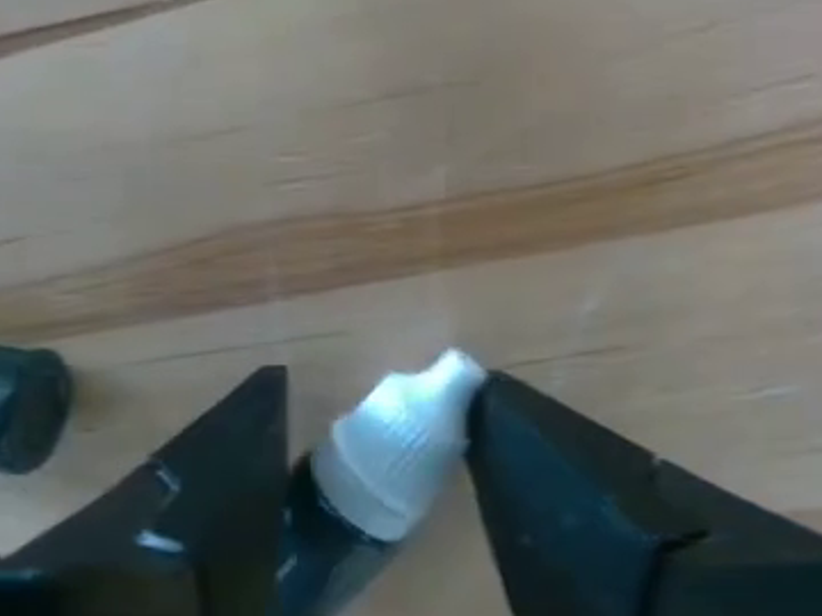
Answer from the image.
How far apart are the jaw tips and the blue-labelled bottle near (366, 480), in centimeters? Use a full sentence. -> From the fingertips, the distance to the blue-labelled bottle near (366, 480) comes to 1.5 centimeters.
